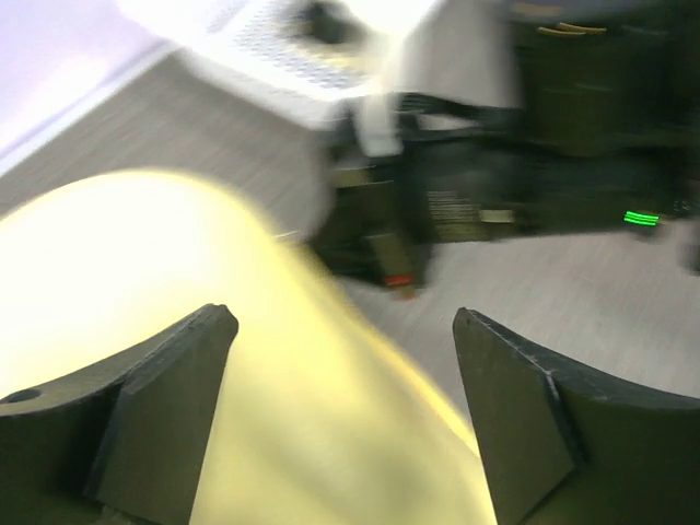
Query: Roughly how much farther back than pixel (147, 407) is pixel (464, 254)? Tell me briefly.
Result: The camera's distance to pixel (464, 254) is greater than its distance to pixel (147, 407) by 32.3 centimeters.
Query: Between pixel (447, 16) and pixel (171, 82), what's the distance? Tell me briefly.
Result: The actual distance between pixel (447, 16) and pixel (171, 82) is close to 34.2 centimeters.
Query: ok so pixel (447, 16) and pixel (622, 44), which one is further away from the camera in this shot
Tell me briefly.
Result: Between pixel (447, 16) and pixel (622, 44), the one lying at greater depth is pixel (447, 16).
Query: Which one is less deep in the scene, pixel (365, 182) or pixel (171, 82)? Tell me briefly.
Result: Between pixel (365, 182) and pixel (171, 82), the one more in the foreground is pixel (365, 182).
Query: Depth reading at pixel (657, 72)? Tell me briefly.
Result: From the lens, pixel (657, 72) is about 12.3 centimeters away.
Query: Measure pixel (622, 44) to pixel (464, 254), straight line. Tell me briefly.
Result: Measured in 3D, the distance from pixel (622, 44) to pixel (464, 254) is 30.2 centimeters.
